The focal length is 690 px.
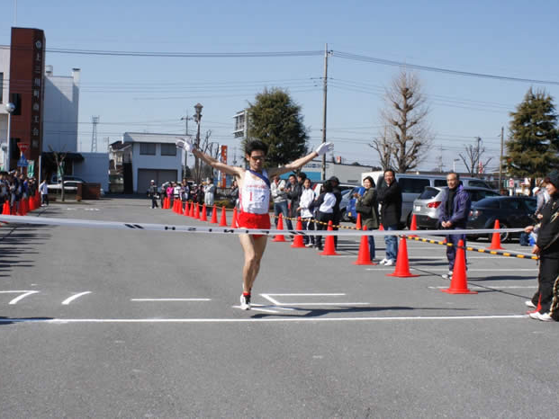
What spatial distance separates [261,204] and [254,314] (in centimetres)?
126

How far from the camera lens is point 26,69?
56893 mm

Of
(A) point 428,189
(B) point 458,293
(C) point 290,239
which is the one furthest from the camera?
(A) point 428,189

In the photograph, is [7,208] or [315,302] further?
[7,208]

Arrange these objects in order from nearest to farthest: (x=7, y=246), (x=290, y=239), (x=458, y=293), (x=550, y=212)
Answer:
(x=550, y=212), (x=458, y=293), (x=7, y=246), (x=290, y=239)

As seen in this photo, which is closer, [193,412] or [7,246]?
[193,412]

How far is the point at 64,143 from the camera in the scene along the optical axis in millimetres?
74045

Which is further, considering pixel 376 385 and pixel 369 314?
pixel 369 314

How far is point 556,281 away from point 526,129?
41.5 metres

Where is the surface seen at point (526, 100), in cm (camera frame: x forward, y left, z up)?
(4708, -1661, 737)

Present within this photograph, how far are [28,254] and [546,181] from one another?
33.4 feet

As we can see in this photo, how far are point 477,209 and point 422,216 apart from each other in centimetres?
217

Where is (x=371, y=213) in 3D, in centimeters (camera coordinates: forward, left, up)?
(1405, -185, -8)

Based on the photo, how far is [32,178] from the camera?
38.5m

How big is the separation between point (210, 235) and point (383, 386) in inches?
621

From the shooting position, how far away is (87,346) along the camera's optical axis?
6155mm

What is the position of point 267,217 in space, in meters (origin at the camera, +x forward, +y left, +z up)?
(8.08, 0.14, -0.09)

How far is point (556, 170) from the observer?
26.3 ft

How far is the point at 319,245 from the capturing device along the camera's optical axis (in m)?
16.6

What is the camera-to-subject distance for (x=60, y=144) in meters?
73.7

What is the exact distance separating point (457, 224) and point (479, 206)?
9.85 meters

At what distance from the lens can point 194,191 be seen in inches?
1794

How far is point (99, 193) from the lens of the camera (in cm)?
5625
